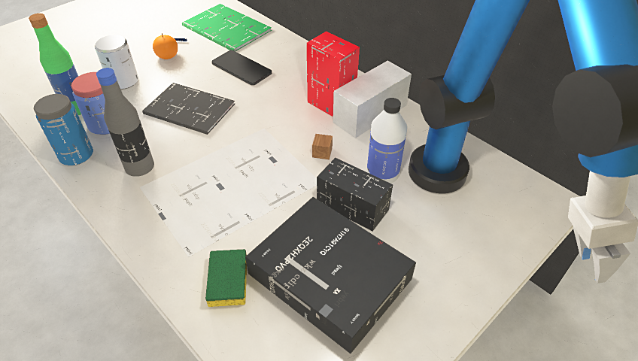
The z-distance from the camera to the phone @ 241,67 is 126.9 cm.
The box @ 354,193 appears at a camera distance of 88.7 cm.
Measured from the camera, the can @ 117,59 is 115.6 cm away.
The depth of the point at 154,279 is 85.1 cm.
